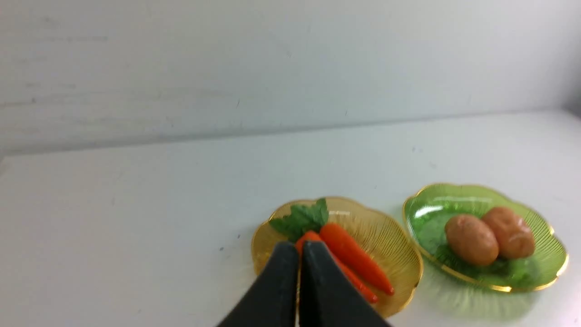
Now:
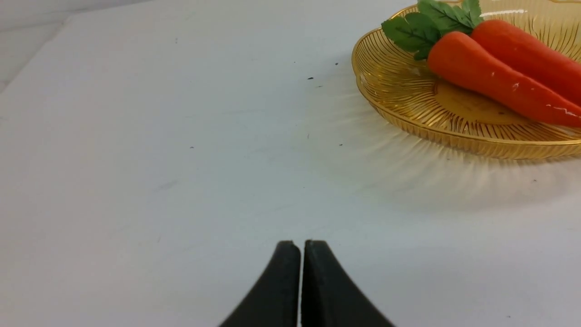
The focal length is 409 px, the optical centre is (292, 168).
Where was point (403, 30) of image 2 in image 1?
[282, 225]
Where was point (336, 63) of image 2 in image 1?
[238, 236]
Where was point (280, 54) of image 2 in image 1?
[197, 224]
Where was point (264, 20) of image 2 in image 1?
[181, 187]
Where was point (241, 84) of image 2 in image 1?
[171, 253]
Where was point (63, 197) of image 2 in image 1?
out of view
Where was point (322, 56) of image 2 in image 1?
[228, 228]
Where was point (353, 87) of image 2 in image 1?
[250, 257]
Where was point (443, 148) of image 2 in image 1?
hidden
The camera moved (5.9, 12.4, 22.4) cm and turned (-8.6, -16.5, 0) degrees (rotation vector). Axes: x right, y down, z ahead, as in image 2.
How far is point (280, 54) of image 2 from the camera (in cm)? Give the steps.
Same point in image 1: (197, 224)
Lens distortion: small
Without the rotation = (197, 224) rotated by (8.6, 16.5, 0) degrees = (317, 161)
Shift in y = 161 - 54 = 107 px
Pixels from centre = 161 - 168 = -7 px
Depth = (focal length * move down - pixels from centre * move ahead) / shift = (409 * 12.4 - (-7) * 22.4) / 107 = (5071.6 - (-156.8)) / 107 = 5228.4 / 107 = 48.9 cm
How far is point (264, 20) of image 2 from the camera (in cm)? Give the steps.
Same point in image 1: (181, 187)
Lens distortion: small
Without the rotation = (181, 187) rotated by (8.6, 16.5, 0) degrees = (301, 125)
Shift in y = 125 - 20 = 105 px
Pixels from centre = 125 - 168 = -43 px
Depth = (focal length * move down - pixels from centre * move ahead) / shift = (409 * 12.4 - (-43) * 22.4) / 105 = (5071.6 - (-963.2)) / 105 = 6034.8 / 105 = 57.5 cm
